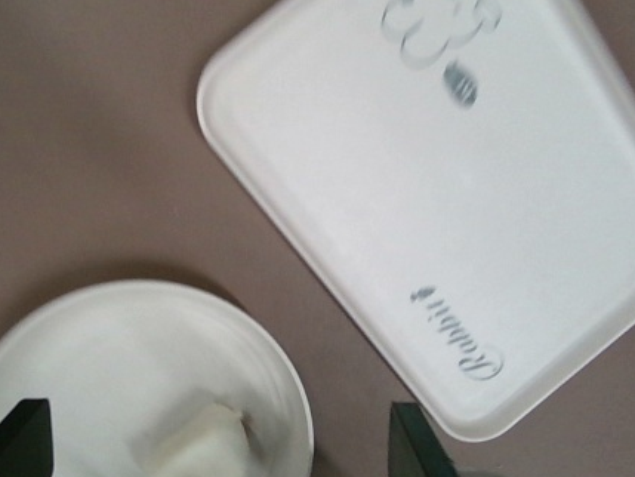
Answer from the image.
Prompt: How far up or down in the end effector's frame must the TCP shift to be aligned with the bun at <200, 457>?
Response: Down: 9.9cm.

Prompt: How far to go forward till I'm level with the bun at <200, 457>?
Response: Roughly 17.5cm.

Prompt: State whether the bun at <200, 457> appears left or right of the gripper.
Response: Left.

